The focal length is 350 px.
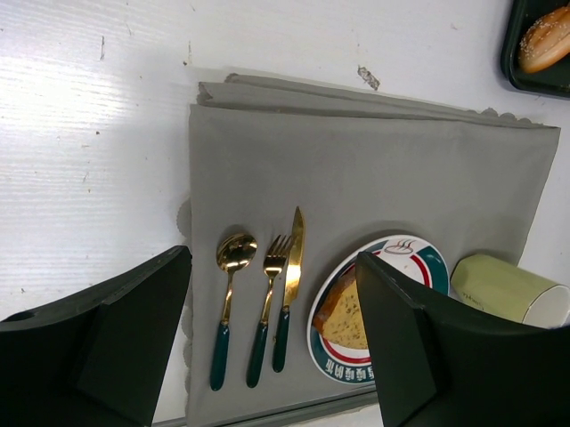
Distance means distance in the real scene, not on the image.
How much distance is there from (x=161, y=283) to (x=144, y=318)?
1.6cm

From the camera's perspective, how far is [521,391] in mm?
52

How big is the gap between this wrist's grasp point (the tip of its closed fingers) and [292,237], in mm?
213

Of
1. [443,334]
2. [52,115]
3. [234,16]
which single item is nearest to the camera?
[443,334]

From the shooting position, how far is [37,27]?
243 millimetres

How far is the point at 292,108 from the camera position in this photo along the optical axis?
0.318 m

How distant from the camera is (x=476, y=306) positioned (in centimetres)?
43.7

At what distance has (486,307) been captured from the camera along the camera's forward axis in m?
0.420

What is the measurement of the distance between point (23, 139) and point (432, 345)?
30.4 cm

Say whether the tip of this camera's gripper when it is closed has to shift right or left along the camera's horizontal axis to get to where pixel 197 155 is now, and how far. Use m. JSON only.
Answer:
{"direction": "left", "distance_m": 0.067}

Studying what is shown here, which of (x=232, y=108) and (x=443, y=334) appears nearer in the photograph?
(x=443, y=334)

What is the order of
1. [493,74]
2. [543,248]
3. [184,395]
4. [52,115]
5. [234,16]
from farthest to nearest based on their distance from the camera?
1. [543,248]
2. [493,74]
3. [184,395]
4. [234,16]
5. [52,115]

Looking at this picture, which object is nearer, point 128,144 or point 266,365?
point 128,144

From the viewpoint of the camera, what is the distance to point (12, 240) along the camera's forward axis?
0.276 meters

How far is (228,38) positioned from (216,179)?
0.118 meters

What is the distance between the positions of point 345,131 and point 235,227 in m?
0.140

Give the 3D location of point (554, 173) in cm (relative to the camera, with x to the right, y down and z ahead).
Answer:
(38.8, -6.2, 49.8)

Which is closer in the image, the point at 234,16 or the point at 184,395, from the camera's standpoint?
the point at 234,16

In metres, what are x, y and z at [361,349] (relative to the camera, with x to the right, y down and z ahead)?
(0.088, 0.154, 0.404)

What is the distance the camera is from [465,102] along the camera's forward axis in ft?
1.316

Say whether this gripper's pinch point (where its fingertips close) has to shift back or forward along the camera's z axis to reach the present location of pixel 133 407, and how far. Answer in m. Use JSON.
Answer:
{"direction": "back", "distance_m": 0.053}

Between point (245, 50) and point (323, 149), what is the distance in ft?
0.369

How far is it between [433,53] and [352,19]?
0.104m

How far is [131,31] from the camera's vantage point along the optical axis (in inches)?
10.36

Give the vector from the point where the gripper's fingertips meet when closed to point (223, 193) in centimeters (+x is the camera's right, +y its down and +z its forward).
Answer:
(-4.9, -3.7, 16.4)

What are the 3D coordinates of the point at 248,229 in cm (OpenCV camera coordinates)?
(-3.6, 1.2, 33.8)

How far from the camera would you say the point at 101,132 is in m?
0.276
